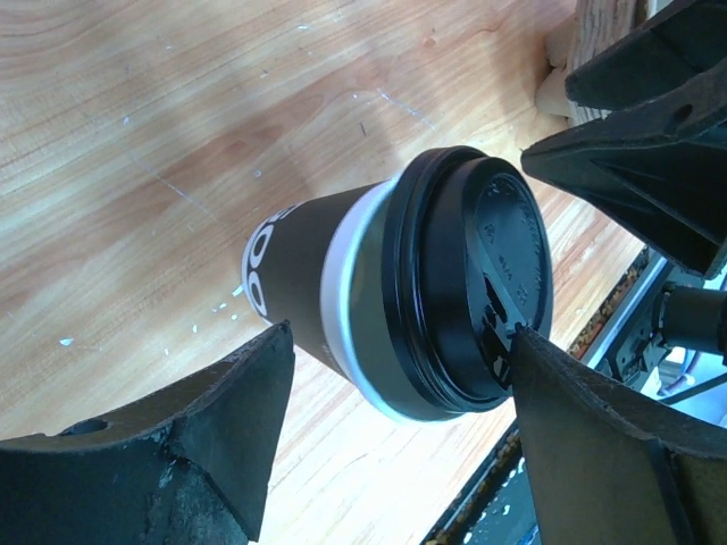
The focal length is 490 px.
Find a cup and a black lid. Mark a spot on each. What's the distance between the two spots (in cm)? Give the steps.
Cup: at (399, 266), depth: about 13.5 cm
Black lid: at (466, 267), depth: about 13.2 cm
Gap across the image: about 1.8 cm
Depth gap = 13.5 - 13.2 = 0.3 cm
Total distance = sqrt(gap across the image^2 + depth gap^2) = sqrt(1.8^2 + 0.3^2) = 1.8 cm
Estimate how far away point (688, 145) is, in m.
0.14
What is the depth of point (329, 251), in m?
0.15
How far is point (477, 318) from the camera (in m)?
0.14
